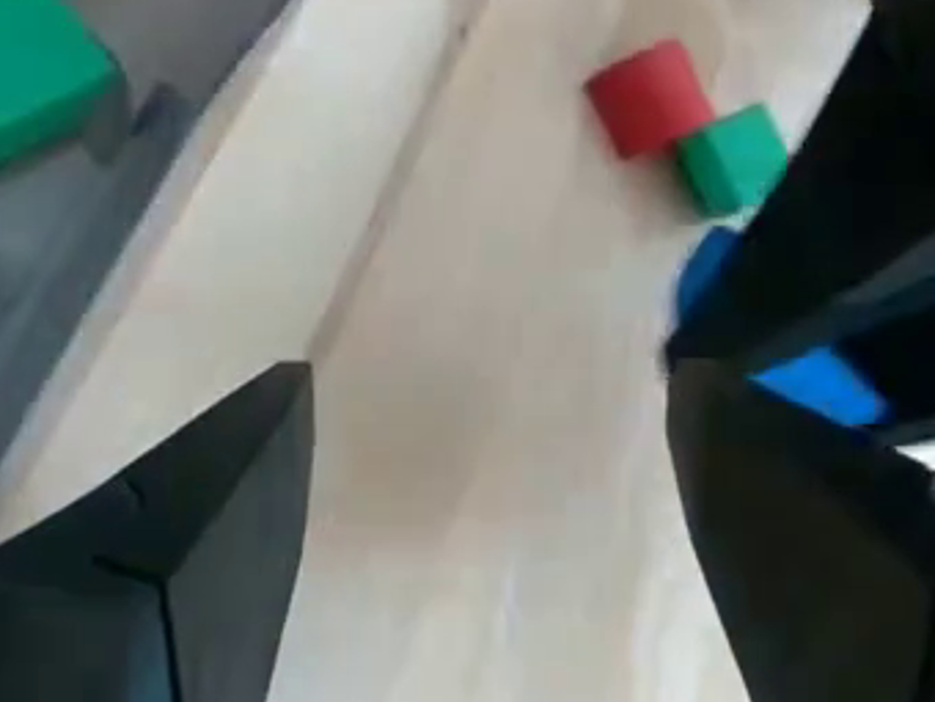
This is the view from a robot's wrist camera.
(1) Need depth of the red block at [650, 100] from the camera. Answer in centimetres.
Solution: That's 27.4 centimetres.
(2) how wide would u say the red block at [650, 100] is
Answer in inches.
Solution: That'd be about 1.3 inches.
